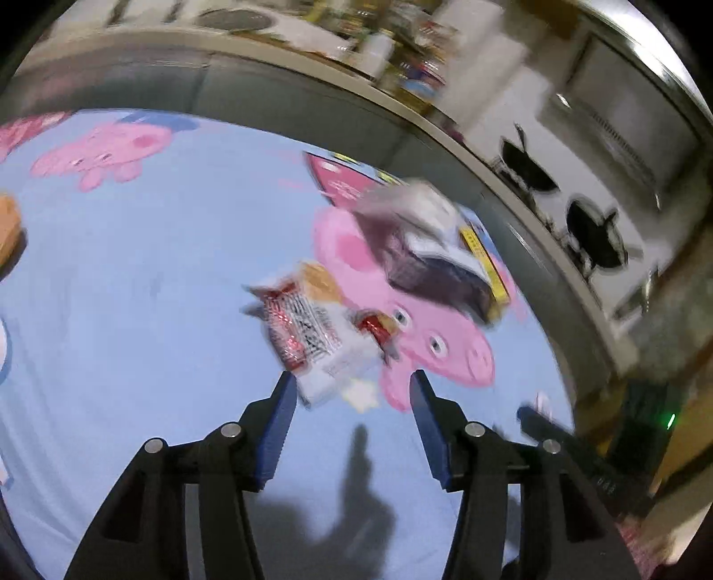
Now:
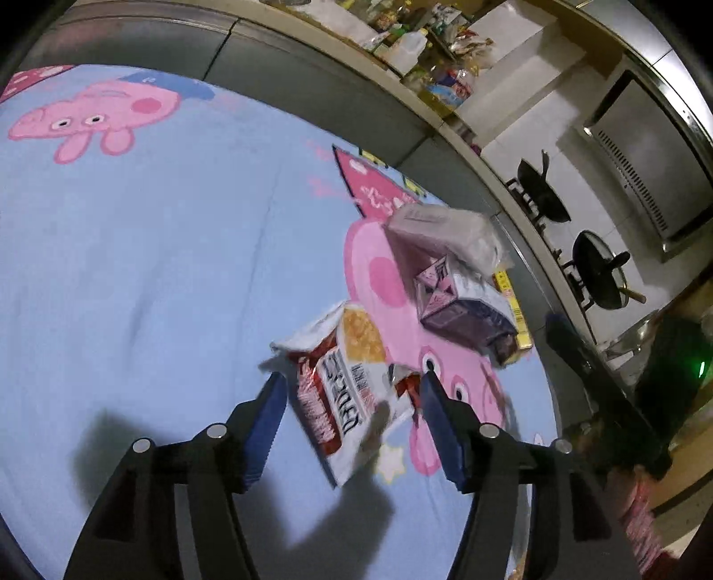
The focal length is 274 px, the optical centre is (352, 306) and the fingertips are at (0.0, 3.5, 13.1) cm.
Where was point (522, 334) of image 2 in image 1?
[497, 287]
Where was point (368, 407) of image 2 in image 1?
[333, 341]
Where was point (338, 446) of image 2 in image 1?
[307, 371]
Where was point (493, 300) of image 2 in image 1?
[458, 259]
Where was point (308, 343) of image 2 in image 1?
[272, 284]
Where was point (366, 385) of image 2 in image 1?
[330, 323]
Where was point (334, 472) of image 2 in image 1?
[305, 392]
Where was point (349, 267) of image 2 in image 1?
[318, 243]
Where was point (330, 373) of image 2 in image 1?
[295, 310]
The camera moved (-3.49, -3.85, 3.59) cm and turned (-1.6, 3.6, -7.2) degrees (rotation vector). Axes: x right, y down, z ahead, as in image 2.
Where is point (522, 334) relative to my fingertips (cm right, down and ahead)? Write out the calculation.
Same point in image 1: (497, 287)
Lens distortion: too large to triangulate
Depth by eye ≈ 25.9 cm
Right of the camera ≈ 18.8 cm
Down from the camera ≈ 3.0 cm
From the fingertips = (right, down, depth) - fingertips = (18.8, 3.0, 25.9) - (0.0, 3.5, 13.1) = (18.8, -0.5, 12.8) cm
Would the fingertips close on that exact spot? no
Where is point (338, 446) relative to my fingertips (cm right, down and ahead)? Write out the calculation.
Same point in image 1: (307, 371)
Lens distortion: too large to triangulate
Depth by eye ≈ 11.7 cm
Right of the camera ≈ -0.7 cm
Down from the camera ≈ 6.6 cm
From the fingertips = (right, down, depth) - fingertips = (-0.7, 6.6, 11.7) - (0.0, 3.5, 13.1) = (-0.7, 3.1, -1.4) cm
Would the fingertips close on that exact spot? no
